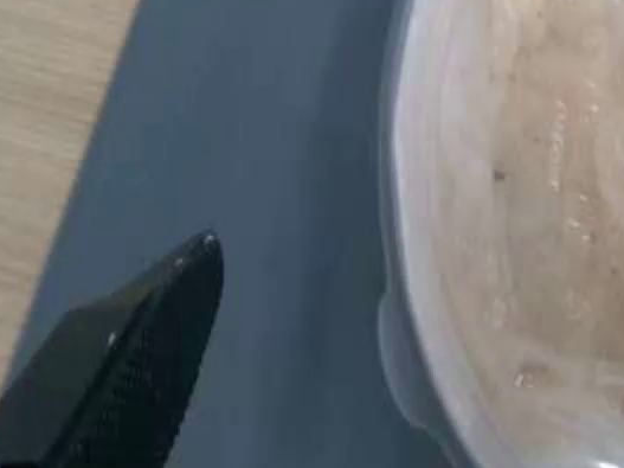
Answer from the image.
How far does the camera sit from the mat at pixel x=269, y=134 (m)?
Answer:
Around 0.247 metres
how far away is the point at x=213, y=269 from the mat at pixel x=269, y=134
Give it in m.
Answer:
Around 0.131 metres
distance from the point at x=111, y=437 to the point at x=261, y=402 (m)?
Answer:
Around 0.127 metres
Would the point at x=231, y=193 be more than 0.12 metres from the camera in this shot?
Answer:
Yes
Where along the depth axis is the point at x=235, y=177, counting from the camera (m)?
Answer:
Around 0.240 metres
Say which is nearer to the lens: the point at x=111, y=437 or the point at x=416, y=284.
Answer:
The point at x=111, y=437
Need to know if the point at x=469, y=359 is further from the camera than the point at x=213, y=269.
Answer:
Yes
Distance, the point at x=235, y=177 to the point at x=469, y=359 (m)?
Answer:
Around 0.117 metres
